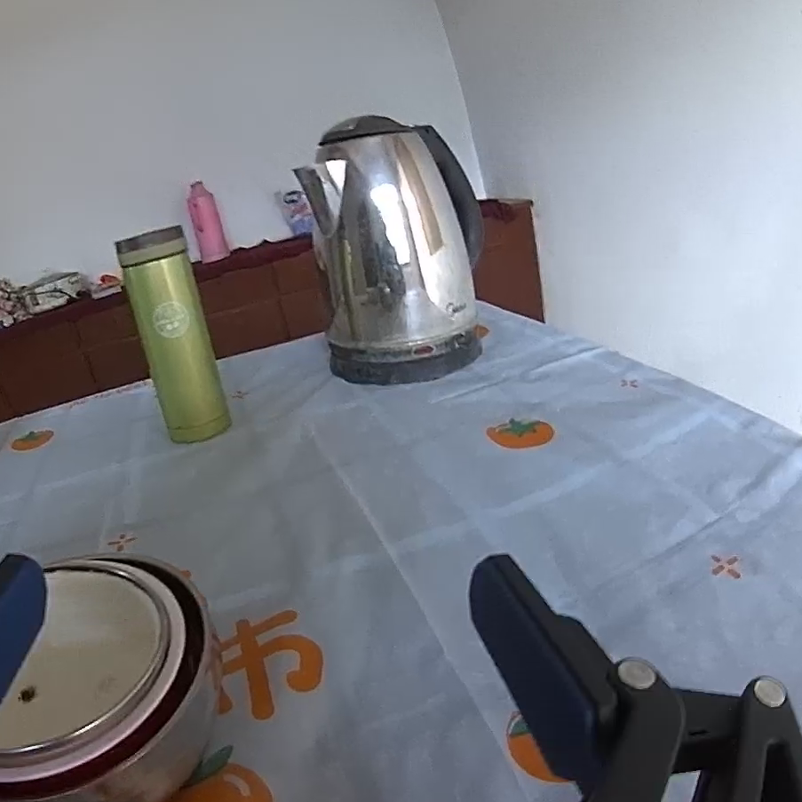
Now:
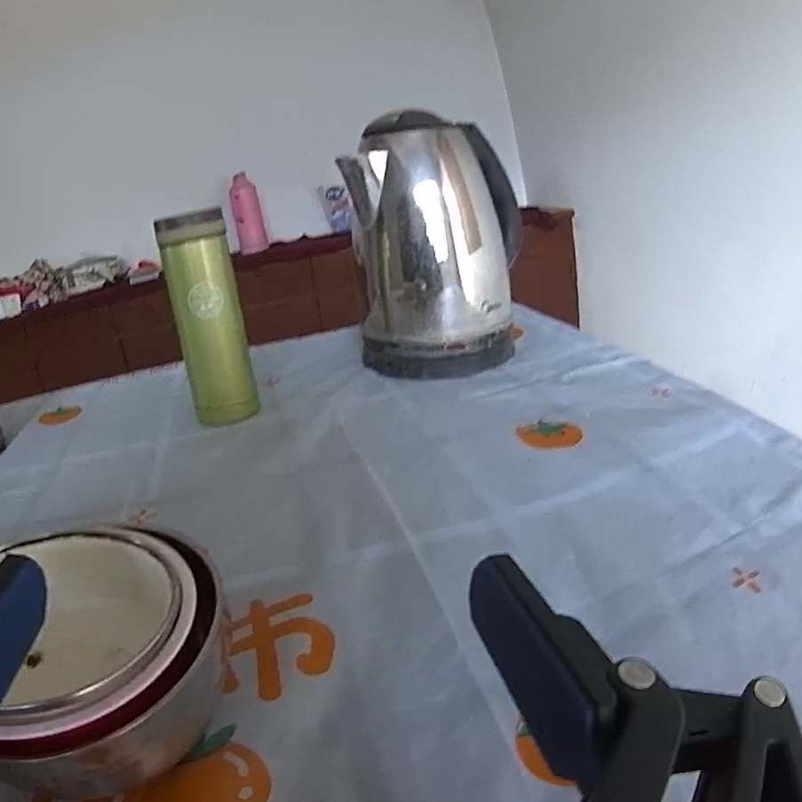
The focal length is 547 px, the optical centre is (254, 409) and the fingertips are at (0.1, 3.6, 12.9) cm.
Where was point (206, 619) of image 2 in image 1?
[196, 646]
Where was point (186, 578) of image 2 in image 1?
[172, 606]
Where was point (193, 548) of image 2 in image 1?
[175, 574]
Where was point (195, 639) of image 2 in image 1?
[188, 667]
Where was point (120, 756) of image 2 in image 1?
[124, 787]
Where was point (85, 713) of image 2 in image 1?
[87, 750]
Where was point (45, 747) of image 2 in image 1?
[51, 786]
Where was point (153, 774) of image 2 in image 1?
out of view
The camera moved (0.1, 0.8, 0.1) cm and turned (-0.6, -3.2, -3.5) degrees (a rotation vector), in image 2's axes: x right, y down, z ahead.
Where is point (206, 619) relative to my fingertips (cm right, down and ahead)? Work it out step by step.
Match in image 1: (196, 646)
Lens distortion: too large to triangulate
Estimated depth ≈ 17.2 cm
Right of the camera ≈ -1.6 cm
Down from the camera ≈ 7.0 cm
Offset = (right, down, depth) − fingertips = (-1.6, 7.0, 17.2) − (0.1, 3.6, 12.9) = (-1.7, 3.4, 4.3) cm
Between the fingers? no
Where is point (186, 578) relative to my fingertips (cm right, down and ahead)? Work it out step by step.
Match in image 1: (172, 606)
Lens distortion: too large to triangulate
Estimated depth ≈ 19.0 cm
Right of the camera ≈ -2.5 cm
Down from the camera ≈ 6.1 cm
Offset = (right, down, depth) − fingertips = (-2.5, 6.1, 19.0) − (0.1, 3.6, 12.9) = (-2.6, 2.5, 6.1) cm
Between the fingers? no
